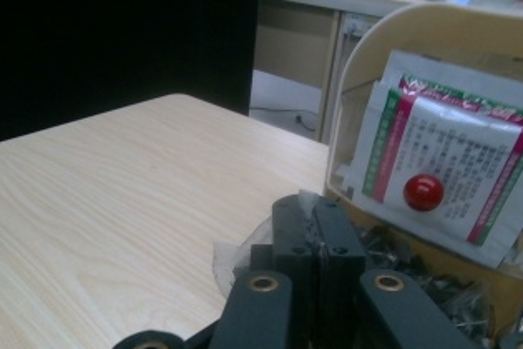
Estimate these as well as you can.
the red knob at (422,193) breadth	0.016 m
